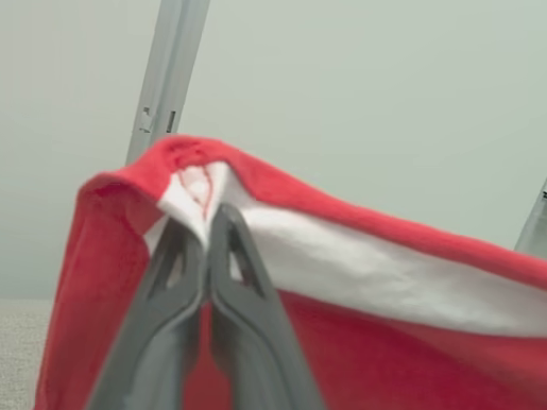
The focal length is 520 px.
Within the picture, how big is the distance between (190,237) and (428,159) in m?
0.99

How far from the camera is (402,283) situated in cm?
13.7

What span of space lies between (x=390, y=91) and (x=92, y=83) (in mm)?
510

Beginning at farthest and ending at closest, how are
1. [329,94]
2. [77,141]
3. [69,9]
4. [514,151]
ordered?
[514,151]
[329,94]
[77,141]
[69,9]

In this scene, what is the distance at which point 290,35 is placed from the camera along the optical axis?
782 millimetres

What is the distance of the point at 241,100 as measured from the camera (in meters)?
0.78

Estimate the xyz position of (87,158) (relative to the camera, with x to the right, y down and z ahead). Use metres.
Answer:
(-0.256, -0.064, 0.687)

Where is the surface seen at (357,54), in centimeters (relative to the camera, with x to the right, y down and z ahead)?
(13.2, -24.1, 85.7)

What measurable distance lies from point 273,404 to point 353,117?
2.841 ft

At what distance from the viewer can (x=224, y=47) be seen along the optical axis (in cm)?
73.7

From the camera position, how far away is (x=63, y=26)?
60.4 cm

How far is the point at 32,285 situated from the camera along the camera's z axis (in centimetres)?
71.8

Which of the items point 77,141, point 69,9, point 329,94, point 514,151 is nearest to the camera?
point 69,9

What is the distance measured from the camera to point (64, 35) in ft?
2.00

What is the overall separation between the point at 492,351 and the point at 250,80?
26.48 inches

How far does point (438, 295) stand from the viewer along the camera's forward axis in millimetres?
141

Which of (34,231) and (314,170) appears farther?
(314,170)

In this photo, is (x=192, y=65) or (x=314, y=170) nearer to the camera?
(x=192, y=65)

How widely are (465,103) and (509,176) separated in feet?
0.80

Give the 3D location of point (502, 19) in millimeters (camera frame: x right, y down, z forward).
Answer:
(404, -331, 985)

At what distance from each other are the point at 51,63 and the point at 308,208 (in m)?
0.59

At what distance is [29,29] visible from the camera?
585mm
